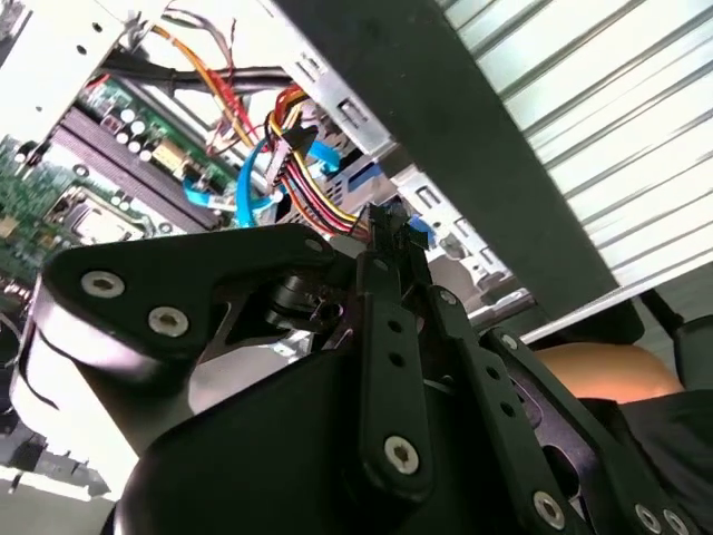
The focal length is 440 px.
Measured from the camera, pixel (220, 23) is 27.6 centimetres away.
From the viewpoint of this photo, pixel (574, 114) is 34.1 centimetres away.
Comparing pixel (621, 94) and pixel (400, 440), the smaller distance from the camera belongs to pixel (400, 440).
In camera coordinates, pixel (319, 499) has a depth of 6.0 centimetres.
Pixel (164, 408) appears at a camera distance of 7.0 centimetres.
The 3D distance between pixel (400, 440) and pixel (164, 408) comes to 3.8 centimetres.
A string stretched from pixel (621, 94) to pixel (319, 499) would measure 37.8 centimetres.
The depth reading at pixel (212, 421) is 6.3 centimetres.
